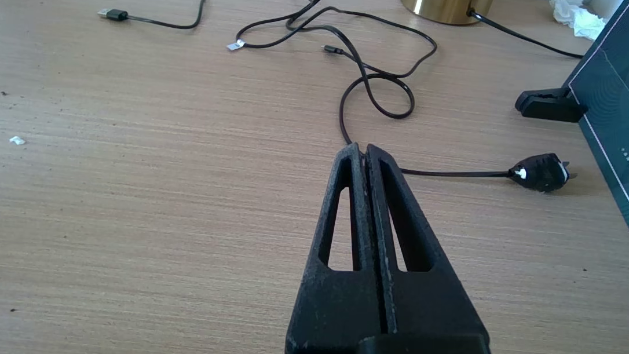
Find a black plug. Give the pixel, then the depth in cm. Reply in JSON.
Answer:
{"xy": [542, 172], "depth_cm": 29.1}

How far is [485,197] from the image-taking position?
0.975 ft

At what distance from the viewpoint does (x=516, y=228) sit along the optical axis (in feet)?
0.917

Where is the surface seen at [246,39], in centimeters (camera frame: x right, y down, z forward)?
(-7.5, -15.1, 41.2)

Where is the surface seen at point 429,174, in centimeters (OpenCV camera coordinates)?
(9.6, -0.3, 30.8)

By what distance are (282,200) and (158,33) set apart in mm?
259

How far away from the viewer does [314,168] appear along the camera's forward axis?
0.305 meters

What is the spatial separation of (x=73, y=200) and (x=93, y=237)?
0.038m

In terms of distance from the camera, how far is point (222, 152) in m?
0.310

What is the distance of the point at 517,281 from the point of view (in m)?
0.253

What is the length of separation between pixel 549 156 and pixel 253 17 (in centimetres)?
34.6

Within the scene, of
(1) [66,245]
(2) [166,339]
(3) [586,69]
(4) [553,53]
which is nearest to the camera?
(2) [166,339]

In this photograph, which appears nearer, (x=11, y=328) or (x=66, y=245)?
(x=11, y=328)

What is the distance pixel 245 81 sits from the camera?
367mm

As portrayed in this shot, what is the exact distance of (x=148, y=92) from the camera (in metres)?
0.350

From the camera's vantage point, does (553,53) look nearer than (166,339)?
No

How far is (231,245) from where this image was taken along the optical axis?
258 millimetres

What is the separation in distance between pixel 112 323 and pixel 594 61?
45.0 centimetres
